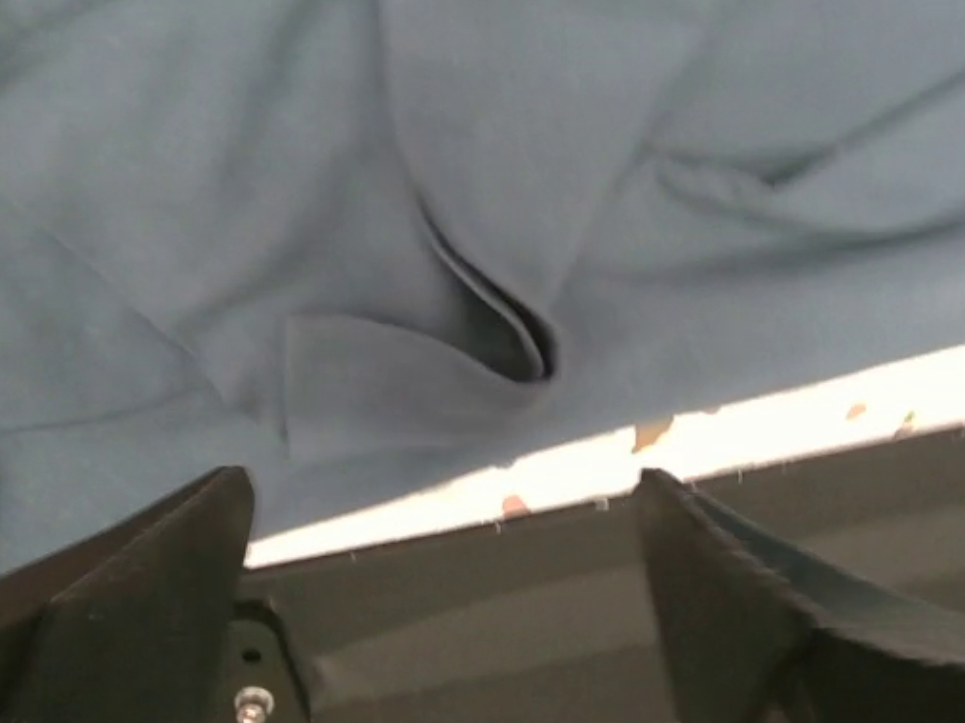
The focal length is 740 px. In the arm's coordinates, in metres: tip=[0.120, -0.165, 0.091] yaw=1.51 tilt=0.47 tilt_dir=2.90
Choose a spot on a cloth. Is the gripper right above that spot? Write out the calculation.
Cloth: at (362, 200)
Where the gripper would land: (426, 340)
Error right in the image ~ -0.017 m
Error up in the image ~ 0.042 m
Image right, in the arm's axes = (cos(yaw), sin(yaw)) = (cos(1.51), sin(1.51)) = (0.061, 0.998)
Image up, in the arm's axes = (-sin(yaw), cos(yaw)) = (-0.998, 0.061)
Move = error right * image right + error up * image up = -0.017 * (0.061, 0.998) + 0.042 * (-0.998, 0.061) = (-0.043, -0.014) m
Goal = tip + move = (0.120, -0.165) + (-0.043, -0.014) = (0.077, -0.179) m
Distance to move = sqrt((-0.043)**2 + (-0.014)**2) = 0.045 m
Lined up (within 0.02 m)? 0.045 >= 0.02, so no
